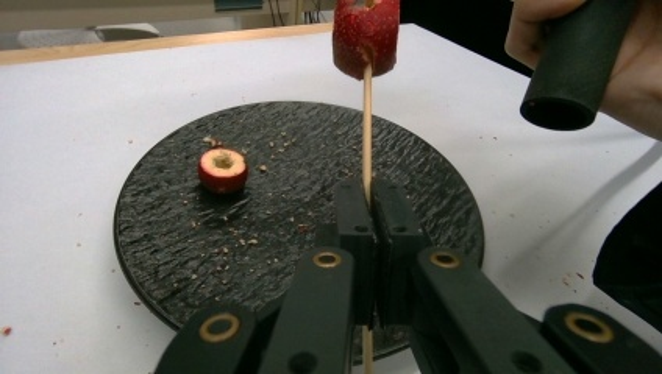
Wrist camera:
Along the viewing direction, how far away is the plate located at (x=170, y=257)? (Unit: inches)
6.4 inches
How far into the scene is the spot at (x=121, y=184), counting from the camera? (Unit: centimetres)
21.9 centimetres
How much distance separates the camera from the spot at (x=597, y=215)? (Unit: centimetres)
25.2 centimetres
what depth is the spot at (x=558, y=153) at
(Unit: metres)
0.314 metres
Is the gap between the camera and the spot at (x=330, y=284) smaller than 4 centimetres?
Nope
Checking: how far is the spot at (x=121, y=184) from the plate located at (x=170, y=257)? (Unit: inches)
3.5 inches
